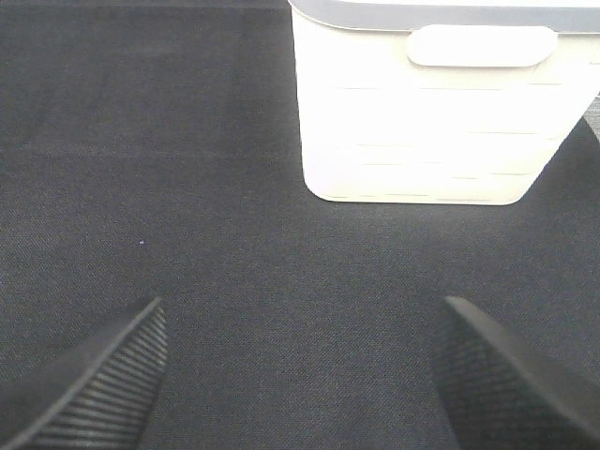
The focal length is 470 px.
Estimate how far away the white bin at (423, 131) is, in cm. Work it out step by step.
Real size ≈ 21.0 cm
Edge pixels: (298, 102), (591, 102)
Apparent size = 591 - 298 = 293 px
Distance = focal length * real size / apparent size = 470 * 21.0 / 293 = 33.7 cm
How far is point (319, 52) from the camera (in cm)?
30.7
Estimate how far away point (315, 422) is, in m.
0.330
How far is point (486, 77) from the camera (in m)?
0.318
